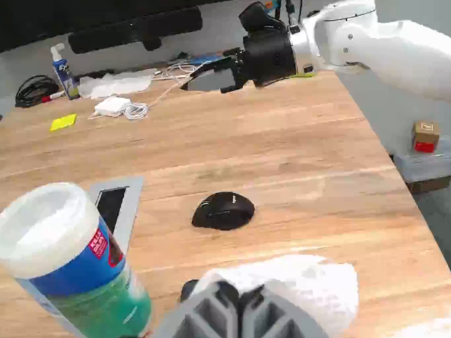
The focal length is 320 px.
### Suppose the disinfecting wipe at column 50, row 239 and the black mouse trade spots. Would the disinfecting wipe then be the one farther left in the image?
No.

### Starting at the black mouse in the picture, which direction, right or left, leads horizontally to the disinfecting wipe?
Left.

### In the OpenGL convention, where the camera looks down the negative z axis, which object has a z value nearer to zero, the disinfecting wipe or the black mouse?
The disinfecting wipe.

